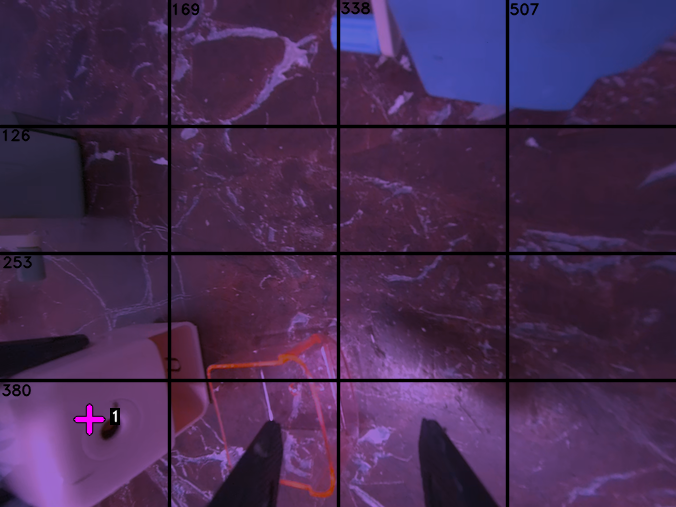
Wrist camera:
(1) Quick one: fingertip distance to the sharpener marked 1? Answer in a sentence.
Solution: Distance is 107 millimeters.
